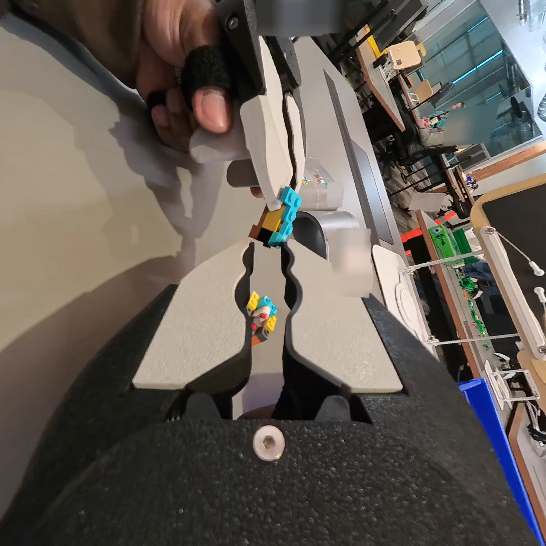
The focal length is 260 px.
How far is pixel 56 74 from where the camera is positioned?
16.7 cm

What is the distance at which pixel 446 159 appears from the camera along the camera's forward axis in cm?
376.1

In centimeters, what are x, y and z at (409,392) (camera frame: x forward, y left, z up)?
(6.6, -3.3, -2.8)

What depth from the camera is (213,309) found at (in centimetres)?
8.5

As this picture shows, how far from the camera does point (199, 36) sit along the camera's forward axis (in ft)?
0.44

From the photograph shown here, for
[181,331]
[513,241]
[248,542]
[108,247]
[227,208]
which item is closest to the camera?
[248,542]

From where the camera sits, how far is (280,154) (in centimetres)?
13.6

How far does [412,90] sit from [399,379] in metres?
5.37

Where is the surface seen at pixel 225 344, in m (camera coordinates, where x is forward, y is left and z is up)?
(0.075, 0.014, -0.019)

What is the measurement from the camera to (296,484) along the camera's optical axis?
4.7cm

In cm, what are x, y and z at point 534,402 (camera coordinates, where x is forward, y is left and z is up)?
(174.3, -164.2, -80.3)

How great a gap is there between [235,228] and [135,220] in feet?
0.30

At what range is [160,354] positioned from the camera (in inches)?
2.78

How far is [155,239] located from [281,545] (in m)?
0.18

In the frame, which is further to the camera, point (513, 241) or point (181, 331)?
point (513, 241)

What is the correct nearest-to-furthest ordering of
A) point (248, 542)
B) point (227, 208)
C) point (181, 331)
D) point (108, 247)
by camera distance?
point (248, 542) < point (181, 331) < point (108, 247) < point (227, 208)

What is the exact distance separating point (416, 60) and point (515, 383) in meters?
2.71

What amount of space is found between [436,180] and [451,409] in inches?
229.74

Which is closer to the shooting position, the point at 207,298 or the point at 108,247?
the point at 207,298

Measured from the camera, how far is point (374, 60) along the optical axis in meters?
2.34

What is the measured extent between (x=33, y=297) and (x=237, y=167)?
14.5 cm

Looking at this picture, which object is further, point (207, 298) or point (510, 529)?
point (207, 298)

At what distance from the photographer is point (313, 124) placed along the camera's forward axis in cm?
46.3
